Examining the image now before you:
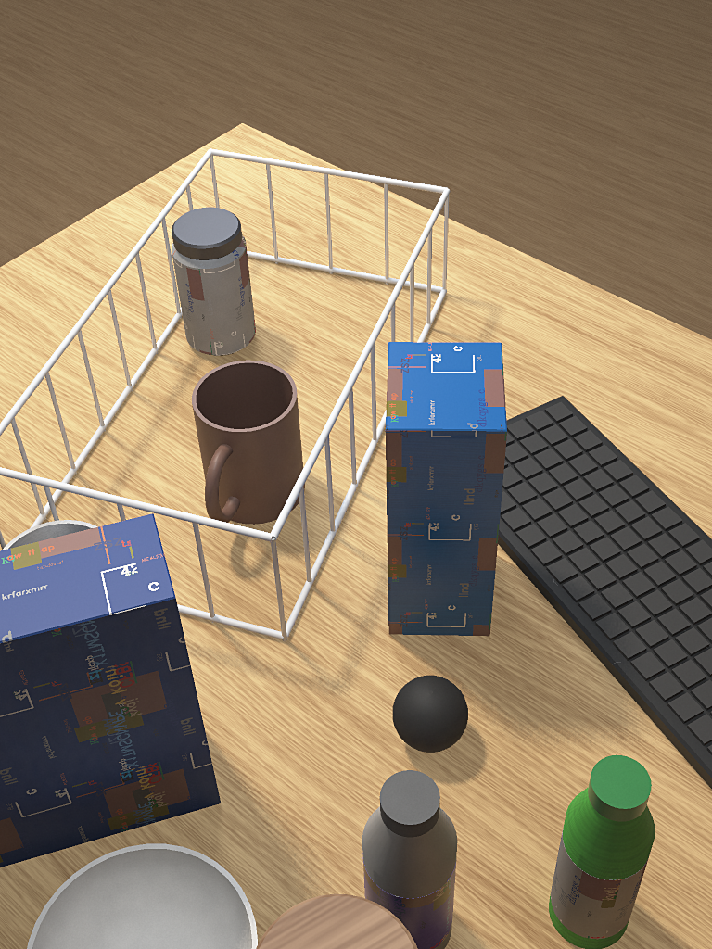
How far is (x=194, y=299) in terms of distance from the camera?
3.368 feet

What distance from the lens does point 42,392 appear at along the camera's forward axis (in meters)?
1.049

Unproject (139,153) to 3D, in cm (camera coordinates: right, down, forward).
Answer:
(-49.9, -74.0, 284.7)

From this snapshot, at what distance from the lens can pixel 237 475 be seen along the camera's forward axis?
0.902 metres

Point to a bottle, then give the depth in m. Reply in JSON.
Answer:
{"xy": [603, 854], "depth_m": 0.632}

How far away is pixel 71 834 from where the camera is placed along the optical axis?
75.2cm

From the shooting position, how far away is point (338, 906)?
0.593m

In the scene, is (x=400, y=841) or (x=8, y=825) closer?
(x=400, y=841)

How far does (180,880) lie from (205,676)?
15.9 cm

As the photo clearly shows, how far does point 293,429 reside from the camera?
89.8cm

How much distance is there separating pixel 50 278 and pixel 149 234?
0.187m

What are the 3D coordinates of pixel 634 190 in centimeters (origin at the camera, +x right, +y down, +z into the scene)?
(60.6, -61.8, 268.7)

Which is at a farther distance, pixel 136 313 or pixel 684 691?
pixel 136 313

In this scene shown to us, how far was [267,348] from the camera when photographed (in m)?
1.080

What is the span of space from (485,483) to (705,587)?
8.51 inches

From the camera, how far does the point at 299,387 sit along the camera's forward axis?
104.4 cm

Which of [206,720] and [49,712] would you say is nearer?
[49,712]

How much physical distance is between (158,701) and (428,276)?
0.499 meters
